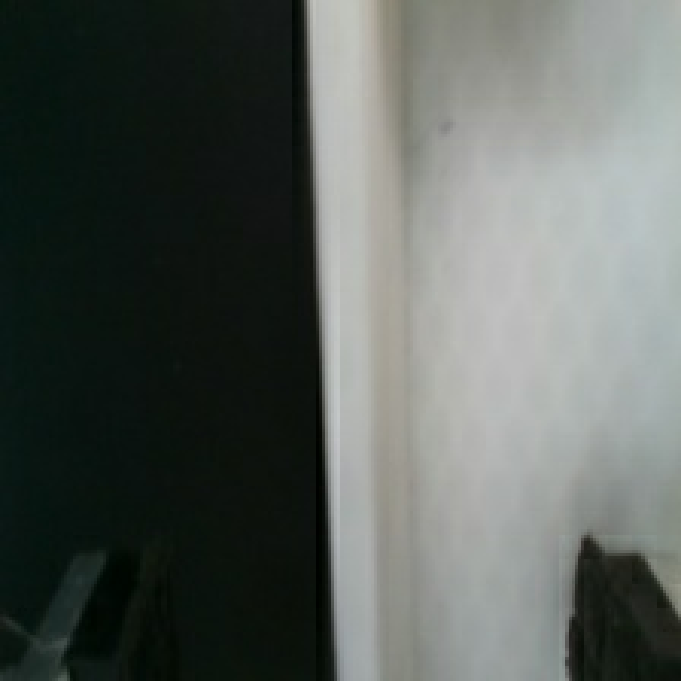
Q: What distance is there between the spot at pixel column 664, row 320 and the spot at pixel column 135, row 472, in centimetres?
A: 11.3 centimetres
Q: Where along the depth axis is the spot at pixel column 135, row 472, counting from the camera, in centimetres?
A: 12.0 centimetres
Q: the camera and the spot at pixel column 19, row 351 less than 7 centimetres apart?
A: No
